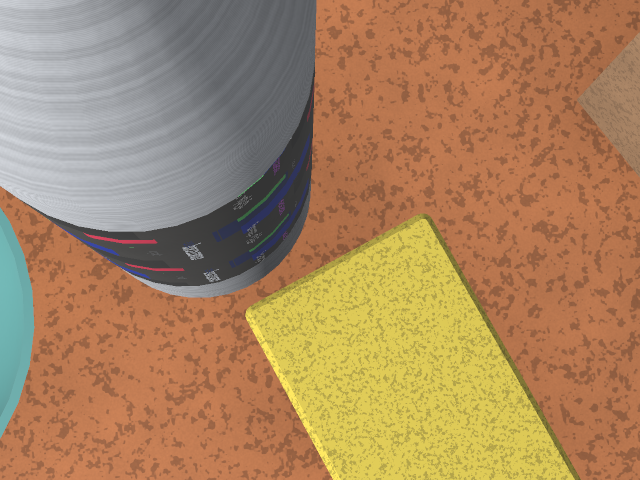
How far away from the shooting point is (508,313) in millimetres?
365

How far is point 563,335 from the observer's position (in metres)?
0.364

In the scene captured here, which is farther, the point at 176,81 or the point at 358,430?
the point at 358,430

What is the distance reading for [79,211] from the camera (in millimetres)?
194

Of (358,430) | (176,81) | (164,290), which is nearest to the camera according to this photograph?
(176,81)

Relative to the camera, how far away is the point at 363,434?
1.054ft

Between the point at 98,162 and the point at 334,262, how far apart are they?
0.164m

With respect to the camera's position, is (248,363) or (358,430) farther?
(248,363)

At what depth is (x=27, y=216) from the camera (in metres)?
0.368

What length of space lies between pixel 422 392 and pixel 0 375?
0.135 metres

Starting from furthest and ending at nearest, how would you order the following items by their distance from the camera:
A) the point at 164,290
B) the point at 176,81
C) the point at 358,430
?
the point at 164,290, the point at 358,430, the point at 176,81

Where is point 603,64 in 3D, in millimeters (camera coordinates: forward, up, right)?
(378, 62, 100)

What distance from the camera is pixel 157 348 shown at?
0.362 meters

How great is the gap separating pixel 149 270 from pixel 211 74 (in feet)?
0.424

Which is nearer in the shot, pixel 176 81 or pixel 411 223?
pixel 176 81

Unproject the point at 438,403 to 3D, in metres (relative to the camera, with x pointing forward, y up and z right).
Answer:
(0.323, -0.049, 0.036)

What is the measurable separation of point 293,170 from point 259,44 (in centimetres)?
8.2

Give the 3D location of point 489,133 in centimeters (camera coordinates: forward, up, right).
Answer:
(37.4, 3.7, 5.9)

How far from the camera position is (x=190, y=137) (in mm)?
173

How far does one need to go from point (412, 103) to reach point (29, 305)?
0.480 feet

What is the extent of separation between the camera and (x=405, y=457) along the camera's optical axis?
320 millimetres

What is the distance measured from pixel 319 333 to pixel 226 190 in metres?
0.127

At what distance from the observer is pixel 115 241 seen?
23.1 cm
